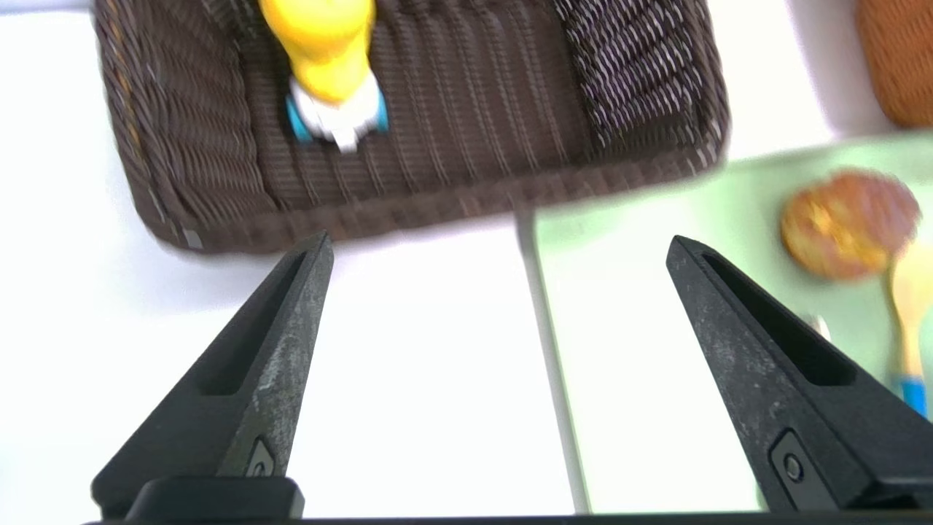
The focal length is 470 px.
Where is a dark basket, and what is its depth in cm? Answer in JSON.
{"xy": [555, 95], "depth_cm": 34.4}
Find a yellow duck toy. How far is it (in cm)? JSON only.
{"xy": [322, 28], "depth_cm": 21.7}
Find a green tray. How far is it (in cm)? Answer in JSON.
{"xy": [620, 327], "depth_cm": 33.1}
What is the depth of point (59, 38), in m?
0.32
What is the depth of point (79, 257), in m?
0.30
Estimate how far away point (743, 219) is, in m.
0.36
